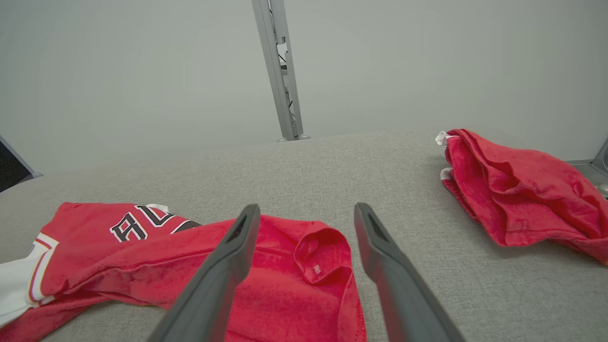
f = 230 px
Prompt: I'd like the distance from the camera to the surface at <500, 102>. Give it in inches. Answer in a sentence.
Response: It's roughly 24.9 inches from the lens.

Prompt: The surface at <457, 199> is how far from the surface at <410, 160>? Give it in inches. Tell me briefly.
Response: roughly 3.6 inches

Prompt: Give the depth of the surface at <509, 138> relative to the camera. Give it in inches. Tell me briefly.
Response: Depth: 13.6 inches.

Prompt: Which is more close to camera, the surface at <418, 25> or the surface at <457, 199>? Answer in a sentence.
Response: It's the surface at <457, 199>.

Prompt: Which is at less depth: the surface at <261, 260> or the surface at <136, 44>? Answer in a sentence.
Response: The nearer one is the surface at <261, 260>.

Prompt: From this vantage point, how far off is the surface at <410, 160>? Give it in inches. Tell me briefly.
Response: Estimated at 12.7 inches.

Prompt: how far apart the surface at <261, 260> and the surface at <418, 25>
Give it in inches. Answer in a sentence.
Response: It comes to 25.3 inches.

